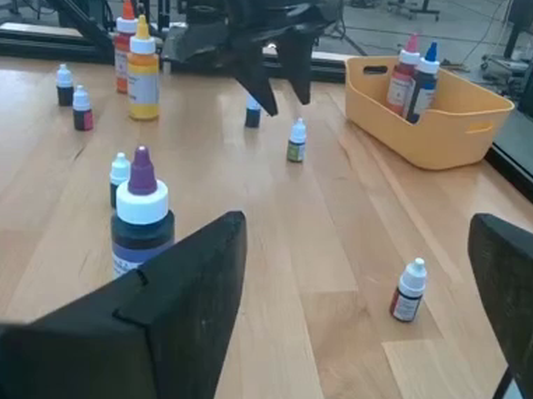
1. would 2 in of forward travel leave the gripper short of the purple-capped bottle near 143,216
Yes
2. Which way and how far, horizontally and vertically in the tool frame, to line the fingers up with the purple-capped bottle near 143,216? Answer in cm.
Left 10.0 cm, then down 5.5 cm
